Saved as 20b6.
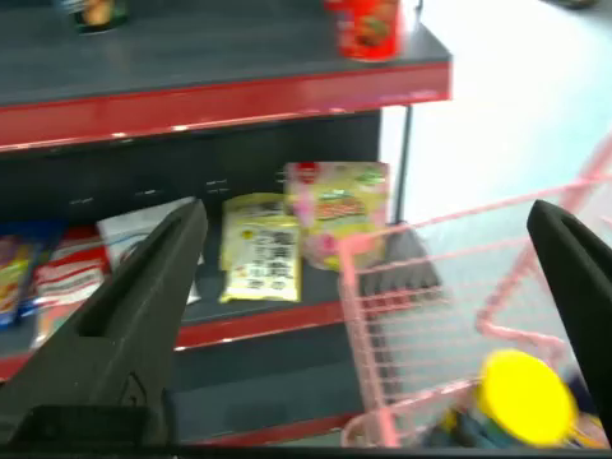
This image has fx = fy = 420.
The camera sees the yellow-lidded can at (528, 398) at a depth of 11.9 inches.
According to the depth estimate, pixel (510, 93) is 75.7 inches from the camera.
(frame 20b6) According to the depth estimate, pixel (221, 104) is 15.4 inches from the camera.
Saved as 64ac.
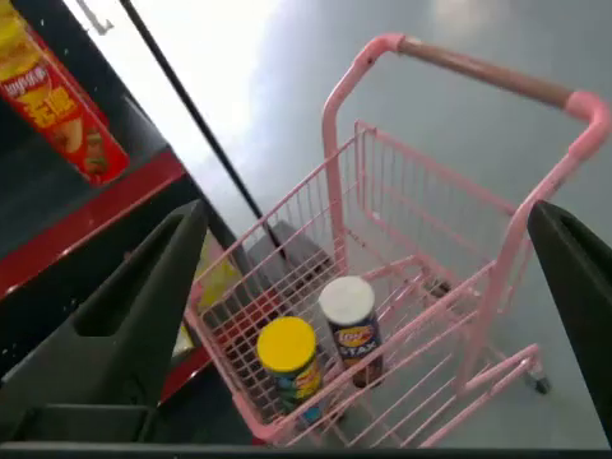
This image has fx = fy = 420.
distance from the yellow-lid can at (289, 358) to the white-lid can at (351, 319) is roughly 3.4 inches
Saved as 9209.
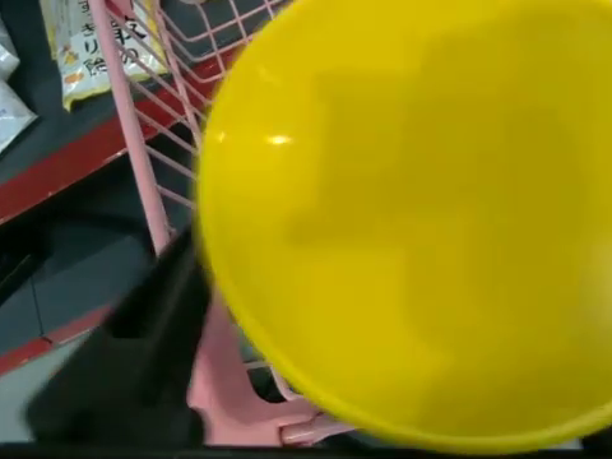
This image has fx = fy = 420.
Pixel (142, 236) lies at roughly 34.7 inches from the camera.
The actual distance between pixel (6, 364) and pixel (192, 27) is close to 37.7 inches.
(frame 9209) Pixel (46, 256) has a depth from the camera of 37.6 inches.
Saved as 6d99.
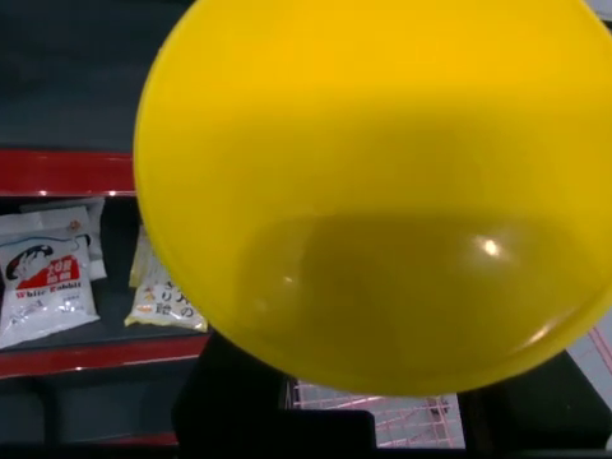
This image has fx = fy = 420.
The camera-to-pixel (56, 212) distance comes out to 28.0 inches.
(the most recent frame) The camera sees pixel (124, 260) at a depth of 29.2 inches.
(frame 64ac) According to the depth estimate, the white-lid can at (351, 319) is 19.8 inches from the camera.
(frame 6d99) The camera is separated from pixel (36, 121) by 14.4 inches.
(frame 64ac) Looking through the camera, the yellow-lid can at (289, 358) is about 19.3 inches away.
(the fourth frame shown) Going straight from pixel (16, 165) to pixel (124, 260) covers 16.7 inches.
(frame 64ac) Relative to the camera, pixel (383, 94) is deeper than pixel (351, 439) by 32.4 inches.
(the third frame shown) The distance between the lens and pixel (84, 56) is 17.7 inches.
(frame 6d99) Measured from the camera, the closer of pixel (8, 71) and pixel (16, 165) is pixel (16, 165).
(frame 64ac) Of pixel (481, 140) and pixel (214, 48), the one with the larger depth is pixel (214, 48).
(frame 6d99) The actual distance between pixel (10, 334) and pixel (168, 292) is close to 8.8 inches.
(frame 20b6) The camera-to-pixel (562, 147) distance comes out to 66.4 inches.
